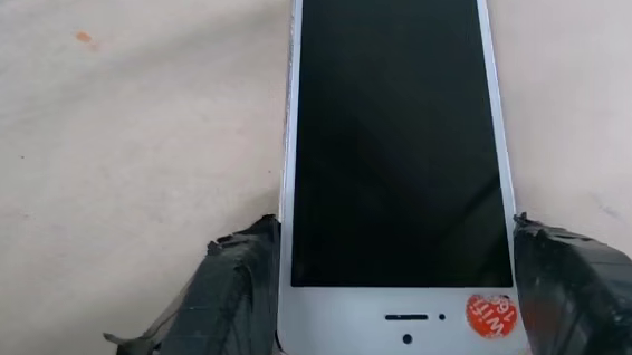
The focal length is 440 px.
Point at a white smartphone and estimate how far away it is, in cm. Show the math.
Pixel: (398, 197)
Edges: (286, 152), (506, 152)
Size in the image = 506 - 286 = 220 px
Real size: about 5.6 cm
Distance from the camera = focal length * real size / size in the image = 440 * 5.6 / 220 = 11.2 cm
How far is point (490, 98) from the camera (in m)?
0.118
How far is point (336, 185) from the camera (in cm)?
10.6
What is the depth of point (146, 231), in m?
0.109
